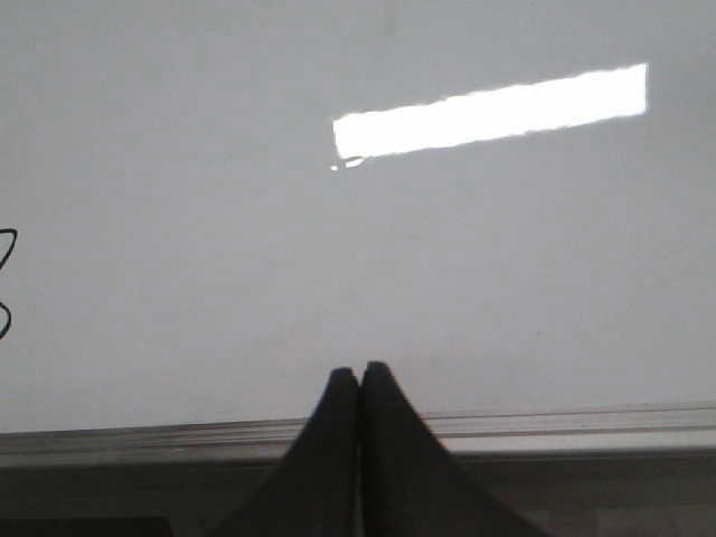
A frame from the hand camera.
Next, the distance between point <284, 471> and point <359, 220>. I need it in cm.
Just about 21.4 cm.

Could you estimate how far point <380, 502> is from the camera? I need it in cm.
About 7.4 cm from the camera.

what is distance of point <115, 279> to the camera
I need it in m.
Roughly 0.307 m.

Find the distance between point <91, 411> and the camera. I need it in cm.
Estimated at 29.3 cm.

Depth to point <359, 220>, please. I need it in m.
Somewhere near 0.284 m.

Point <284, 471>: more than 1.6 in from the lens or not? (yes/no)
yes

